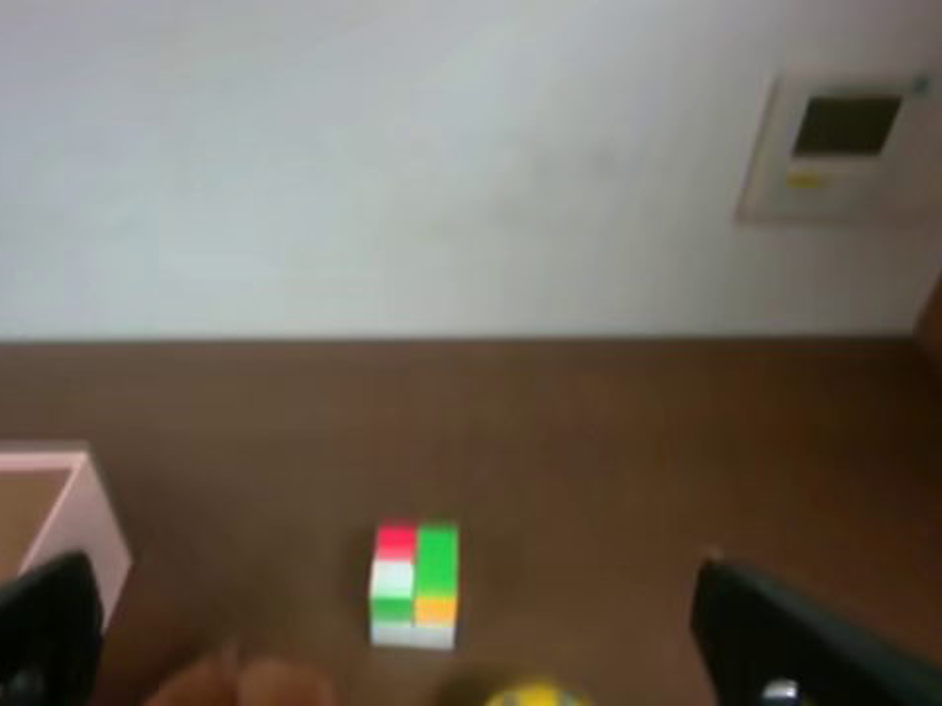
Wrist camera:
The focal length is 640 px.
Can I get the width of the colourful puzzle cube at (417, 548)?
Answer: 1.9 inches
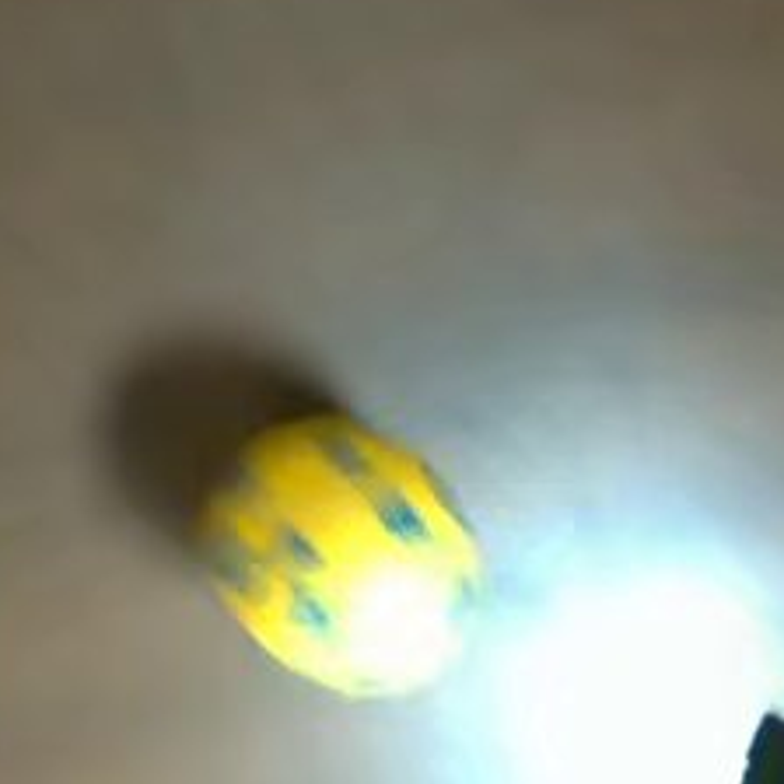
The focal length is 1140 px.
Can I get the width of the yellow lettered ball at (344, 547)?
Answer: 2.9 inches
